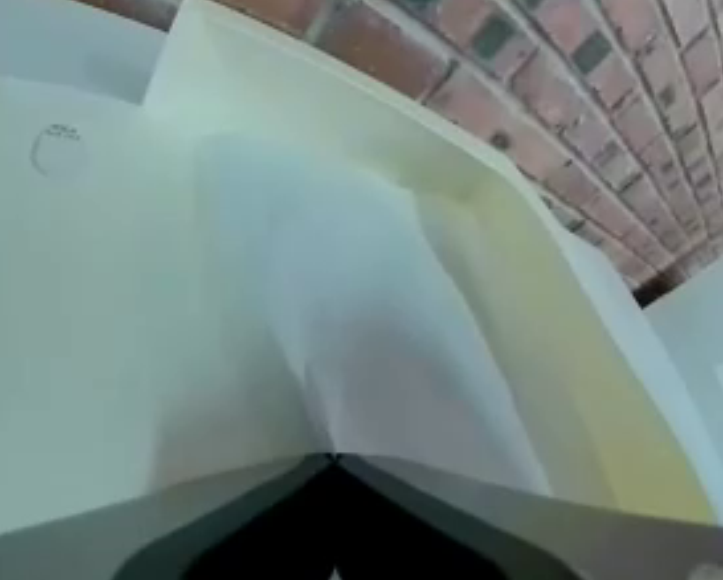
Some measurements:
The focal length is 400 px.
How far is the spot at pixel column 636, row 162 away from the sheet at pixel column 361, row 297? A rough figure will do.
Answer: 22 in.
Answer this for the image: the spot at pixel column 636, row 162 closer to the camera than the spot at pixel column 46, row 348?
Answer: Nope.
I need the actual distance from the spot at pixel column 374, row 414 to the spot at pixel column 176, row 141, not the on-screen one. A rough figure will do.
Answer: 5 in.
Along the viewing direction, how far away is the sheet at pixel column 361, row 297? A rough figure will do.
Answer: 6 in.
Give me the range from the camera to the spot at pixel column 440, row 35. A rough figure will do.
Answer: 11 in.
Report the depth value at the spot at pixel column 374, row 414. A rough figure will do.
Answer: 6 in.
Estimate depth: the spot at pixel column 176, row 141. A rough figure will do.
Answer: 6 in.
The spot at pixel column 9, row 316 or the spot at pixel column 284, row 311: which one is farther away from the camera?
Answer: The spot at pixel column 284, row 311.
